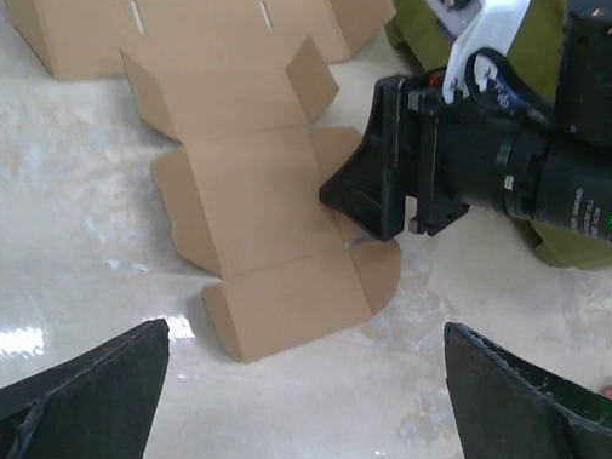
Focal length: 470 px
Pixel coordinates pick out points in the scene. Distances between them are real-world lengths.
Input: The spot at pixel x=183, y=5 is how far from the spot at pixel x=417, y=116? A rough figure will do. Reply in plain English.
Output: Somewhere around 226 mm.
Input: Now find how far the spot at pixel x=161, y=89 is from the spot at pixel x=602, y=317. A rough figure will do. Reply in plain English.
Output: About 463 mm, straight-line.
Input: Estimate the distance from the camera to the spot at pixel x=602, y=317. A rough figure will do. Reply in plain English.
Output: Depth: 459 mm.
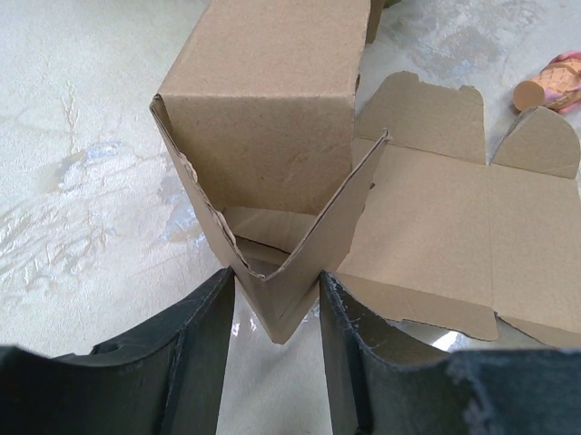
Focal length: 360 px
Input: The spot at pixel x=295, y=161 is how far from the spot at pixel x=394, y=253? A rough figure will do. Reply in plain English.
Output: Somewhere around 106 mm.
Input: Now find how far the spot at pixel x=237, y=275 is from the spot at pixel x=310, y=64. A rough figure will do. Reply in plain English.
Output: About 82 mm, straight-line.
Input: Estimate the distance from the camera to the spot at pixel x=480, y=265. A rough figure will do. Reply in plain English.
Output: Depth: 202 mm.
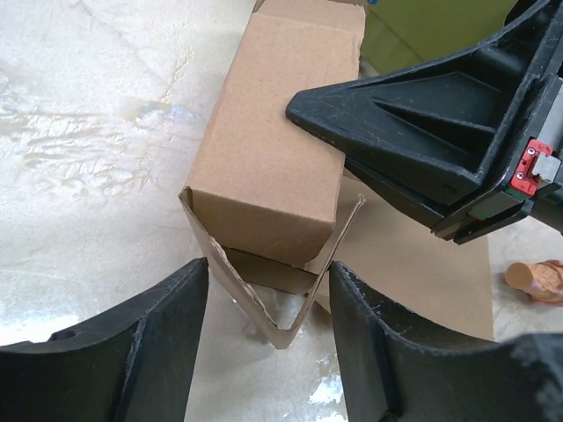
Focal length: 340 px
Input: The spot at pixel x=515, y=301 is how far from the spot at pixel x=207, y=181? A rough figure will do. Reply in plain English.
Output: Somewhere around 285 mm.
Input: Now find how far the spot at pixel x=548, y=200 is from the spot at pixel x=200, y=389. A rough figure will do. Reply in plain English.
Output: About 185 mm, straight-line.
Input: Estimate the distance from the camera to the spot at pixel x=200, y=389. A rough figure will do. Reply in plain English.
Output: Depth: 185 mm.
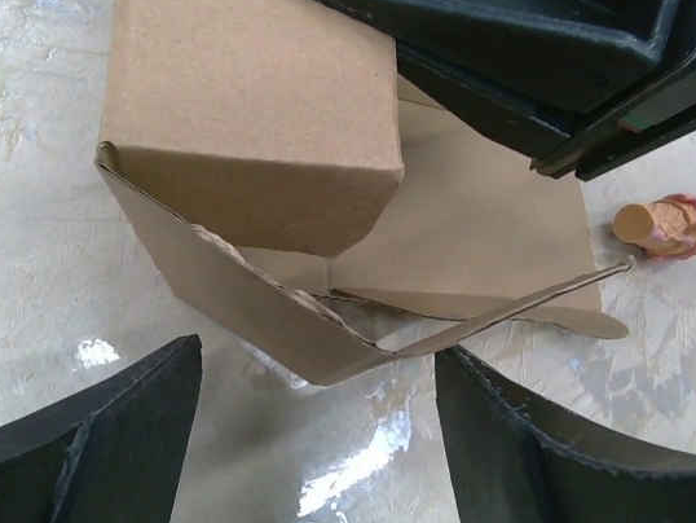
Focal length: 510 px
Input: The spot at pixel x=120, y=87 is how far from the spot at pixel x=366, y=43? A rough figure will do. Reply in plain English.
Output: Somewhere around 53 mm.
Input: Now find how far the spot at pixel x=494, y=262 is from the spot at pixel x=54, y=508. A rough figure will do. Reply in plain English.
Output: About 215 mm, straight-line.
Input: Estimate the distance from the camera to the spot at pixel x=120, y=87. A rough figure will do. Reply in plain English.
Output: Depth: 96 mm.
